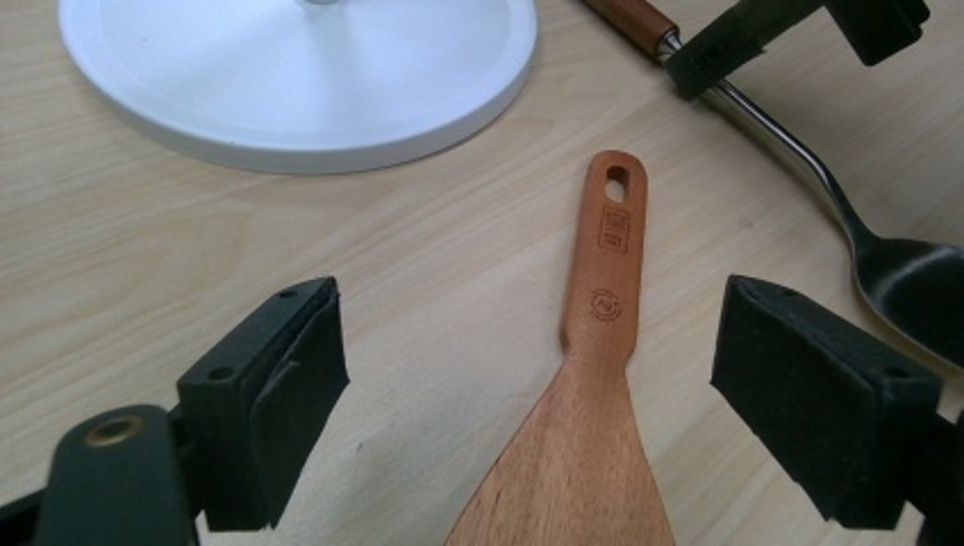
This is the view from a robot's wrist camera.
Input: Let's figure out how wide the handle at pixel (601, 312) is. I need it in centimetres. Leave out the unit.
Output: 2.5
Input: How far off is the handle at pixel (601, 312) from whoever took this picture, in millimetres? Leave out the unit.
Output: 165
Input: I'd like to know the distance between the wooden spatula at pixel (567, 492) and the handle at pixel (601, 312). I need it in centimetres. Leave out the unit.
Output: 5.8
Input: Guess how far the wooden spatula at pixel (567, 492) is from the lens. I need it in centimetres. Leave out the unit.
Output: 13.6
